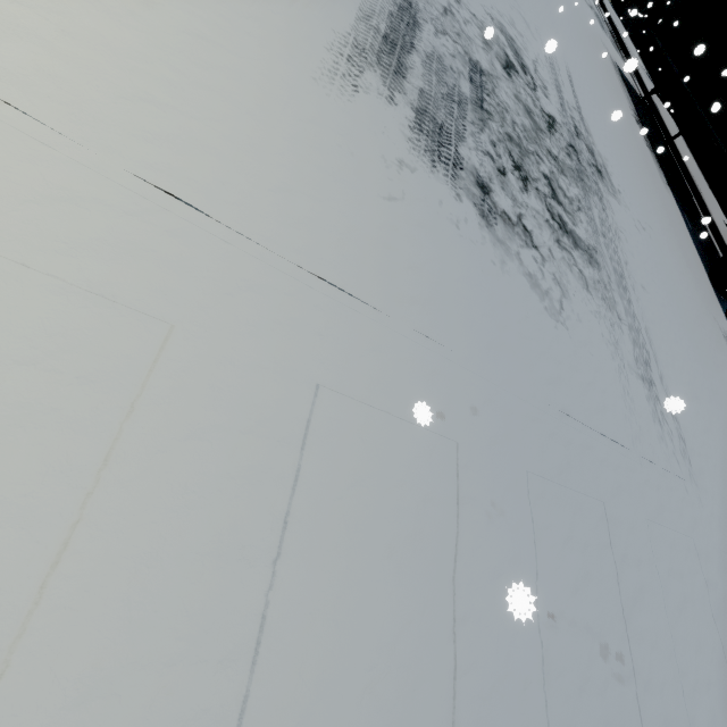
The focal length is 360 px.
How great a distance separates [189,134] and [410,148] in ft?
5.41

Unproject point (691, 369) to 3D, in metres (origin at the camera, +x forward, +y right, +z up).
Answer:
(4.96, 4.48, -0.09)

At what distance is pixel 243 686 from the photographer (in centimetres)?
102

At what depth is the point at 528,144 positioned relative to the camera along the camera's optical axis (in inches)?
172

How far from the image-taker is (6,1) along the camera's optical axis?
1335mm

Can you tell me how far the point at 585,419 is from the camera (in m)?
2.73

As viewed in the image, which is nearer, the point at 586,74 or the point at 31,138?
the point at 31,138

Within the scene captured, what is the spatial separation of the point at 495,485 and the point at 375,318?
1083 mm

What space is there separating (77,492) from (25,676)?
0.39 meters

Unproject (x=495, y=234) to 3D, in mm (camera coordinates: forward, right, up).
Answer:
(2973, 1082, 1054)

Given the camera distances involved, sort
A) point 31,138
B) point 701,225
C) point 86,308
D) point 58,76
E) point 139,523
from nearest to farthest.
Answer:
point 139,523 → point 86,308 → point 31,138 → point 58,76 → point 701,225

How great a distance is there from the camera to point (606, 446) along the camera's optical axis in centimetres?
278

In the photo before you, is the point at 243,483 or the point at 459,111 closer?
the point at 243,483

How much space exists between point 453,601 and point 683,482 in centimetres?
318

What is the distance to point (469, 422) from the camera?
1.97 meters

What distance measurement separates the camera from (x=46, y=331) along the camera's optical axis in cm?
106

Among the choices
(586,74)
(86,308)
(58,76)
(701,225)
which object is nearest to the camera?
(86,308)

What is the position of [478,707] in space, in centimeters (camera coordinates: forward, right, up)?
(142, 45, -134)

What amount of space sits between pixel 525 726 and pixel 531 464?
116 cm

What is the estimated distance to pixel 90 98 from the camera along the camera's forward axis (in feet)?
4.56

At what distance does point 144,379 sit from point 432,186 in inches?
91.9

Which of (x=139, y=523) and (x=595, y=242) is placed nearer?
(x=139, y=523)

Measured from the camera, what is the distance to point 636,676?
2.02 meters
